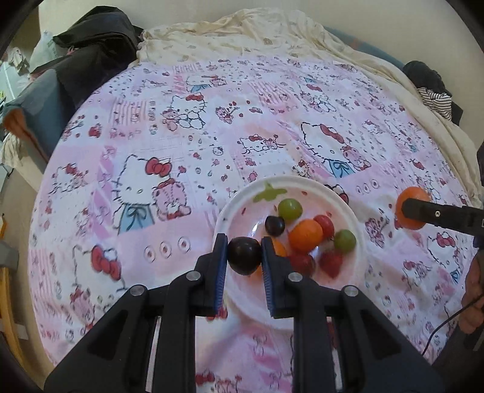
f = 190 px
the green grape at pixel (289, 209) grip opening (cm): 3
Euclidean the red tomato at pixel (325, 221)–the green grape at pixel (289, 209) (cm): 5
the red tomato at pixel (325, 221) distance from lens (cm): 22
